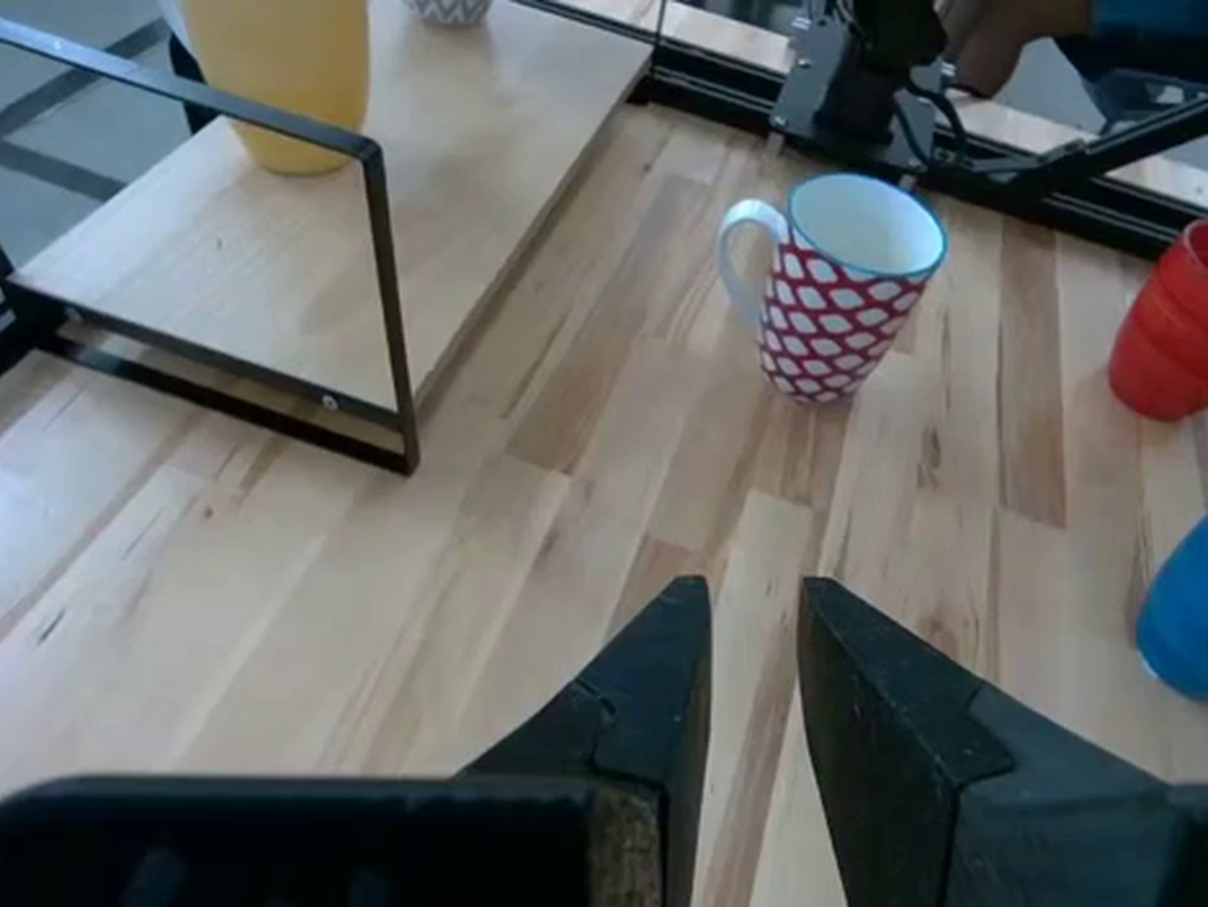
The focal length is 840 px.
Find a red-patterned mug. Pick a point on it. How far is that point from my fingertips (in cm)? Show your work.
Where the fingertips would meet: at (766, 616), depth: about 11.0 cm
Red-patterned mug: at (856, 233), depth: about 45.1 cm
Ahead = object depth - fingertip depth = 45.1 - 11.0 = 34.1 cm
Right of the fingertips: about 8.1 cm
Down from the fingertips: about -14.7 cm
Distance = sqrt(ahead^2 + right^2 + down^2) = sqrt(34.1^2 + 8.1^2 + (-14.7)^2) = 38.0 cm
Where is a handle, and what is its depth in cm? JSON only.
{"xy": [748, 210], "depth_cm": 43.9}
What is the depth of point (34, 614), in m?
0.33
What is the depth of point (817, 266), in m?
0.41
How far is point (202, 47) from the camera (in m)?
0.40
